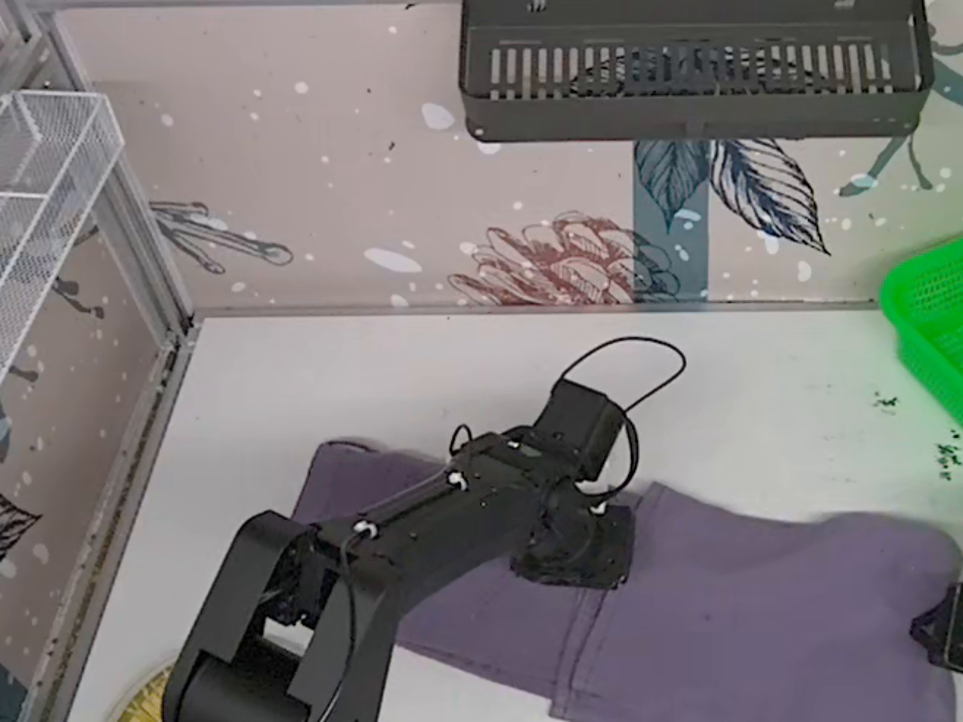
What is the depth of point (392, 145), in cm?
114.6
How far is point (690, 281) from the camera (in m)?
1.27
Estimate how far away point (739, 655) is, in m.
0.94
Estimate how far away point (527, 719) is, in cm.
93.0
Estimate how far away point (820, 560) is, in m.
0.97
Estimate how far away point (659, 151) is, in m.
1.15
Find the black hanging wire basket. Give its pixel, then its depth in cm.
(540, 62), 97.3 cm
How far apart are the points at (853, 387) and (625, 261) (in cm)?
30.5
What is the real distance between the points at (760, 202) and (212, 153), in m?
0.60
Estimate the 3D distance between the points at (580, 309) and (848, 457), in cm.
39.0
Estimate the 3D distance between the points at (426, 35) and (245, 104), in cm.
21.4
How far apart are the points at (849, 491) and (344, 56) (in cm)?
66.8
